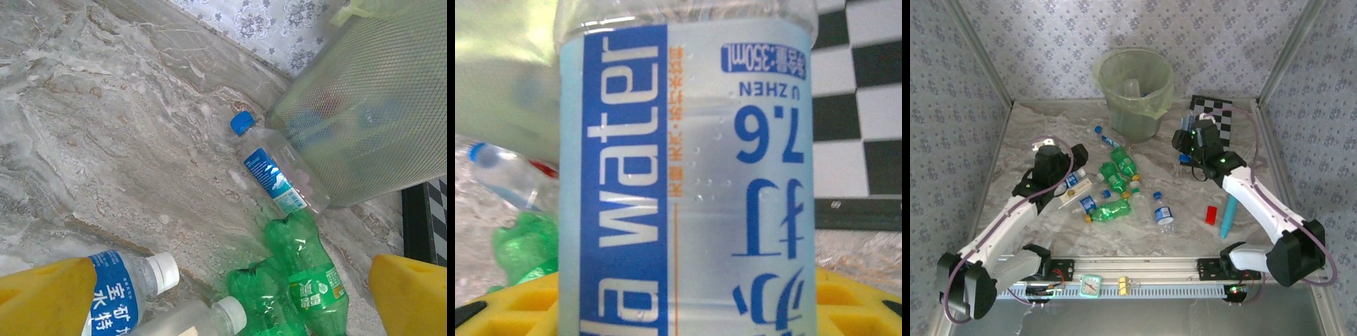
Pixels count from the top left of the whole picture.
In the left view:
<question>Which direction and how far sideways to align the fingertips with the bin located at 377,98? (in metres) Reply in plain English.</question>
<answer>0.145 m to the right, more or less.</answer>
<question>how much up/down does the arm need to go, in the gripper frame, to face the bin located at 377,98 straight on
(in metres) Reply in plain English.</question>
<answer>Jog 0.018 m up.</answer>
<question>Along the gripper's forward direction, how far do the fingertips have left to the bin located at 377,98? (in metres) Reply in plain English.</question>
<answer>About 0.205 m along the axis.</answer>
